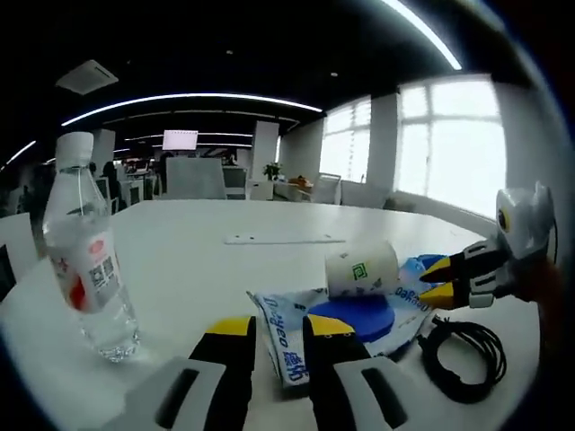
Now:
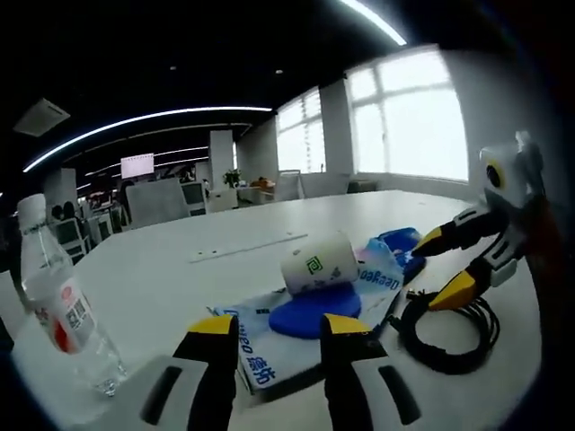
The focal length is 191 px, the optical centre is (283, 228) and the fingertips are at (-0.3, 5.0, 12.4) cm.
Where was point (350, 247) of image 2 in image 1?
[396, 261]
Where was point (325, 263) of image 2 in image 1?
[370, 272]
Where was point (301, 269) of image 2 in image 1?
[346, 273]
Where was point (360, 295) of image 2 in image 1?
[394, 310]
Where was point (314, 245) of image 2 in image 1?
[361, 252]
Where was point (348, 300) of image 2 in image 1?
[381, 312]
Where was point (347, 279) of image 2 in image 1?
[383, 292]
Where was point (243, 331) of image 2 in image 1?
[282, 323]
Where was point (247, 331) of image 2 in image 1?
[284, 324]
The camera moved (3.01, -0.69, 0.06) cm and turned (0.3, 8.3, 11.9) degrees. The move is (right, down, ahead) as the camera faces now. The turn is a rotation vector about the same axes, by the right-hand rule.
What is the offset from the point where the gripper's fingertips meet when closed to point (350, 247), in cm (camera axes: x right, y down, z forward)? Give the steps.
In image 1: (396, 261)
Lens distortion: too large to triangulate
Depth by eye ≈ 20.2 cm
Right of the camera ≈ 7.5 cm
Down from the camera ≈ 2.1 cm
From the fingertips = (right, down, depth) - fingertips = (7.5, 2.1, 20.2) - (-0.3, 5.0, 12.4) = (7.8, -2.9, 7.8) cm
Between the fingers? no
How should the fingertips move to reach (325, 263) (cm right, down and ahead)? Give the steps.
In image 1: (370, 272)
Lens distortion: too large to triangulate
Depth by eye ≈ 20.4 cm
Right of the camera = (x - centre x) × depth / focal length = (325 - 283) × 20.4 / 191 = 4.5 cm
Down from the camera = (y - centre y) × depth / focal length = (263 - 228) × 20.4 / 191 = 3.7 cm
From the fingertips = (right, down, depth) - fingertips = (4.5, 3.7, 20.4) - (-0.3, 5.0, 12.4) = (4.8, -1.3, 8.0) cm
Between the fingers? no
